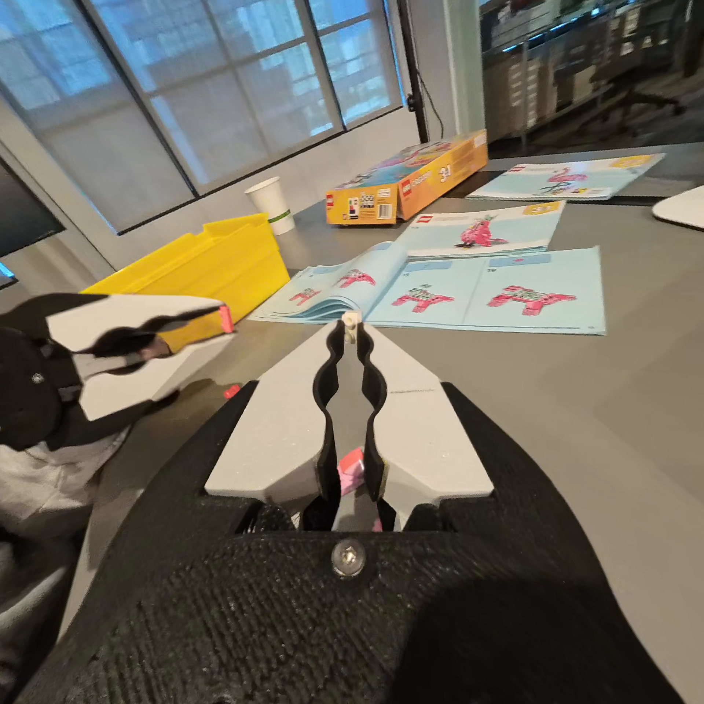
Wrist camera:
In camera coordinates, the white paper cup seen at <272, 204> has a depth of 67 cm.
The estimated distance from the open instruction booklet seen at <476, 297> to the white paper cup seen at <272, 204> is 57 cm.
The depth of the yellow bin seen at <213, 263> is 37 cm.
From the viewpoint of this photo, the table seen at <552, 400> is 18 cm away.
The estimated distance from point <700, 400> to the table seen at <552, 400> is 6 cm.
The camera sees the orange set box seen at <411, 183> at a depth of 47 cm.
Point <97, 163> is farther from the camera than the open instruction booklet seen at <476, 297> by 192 cm.
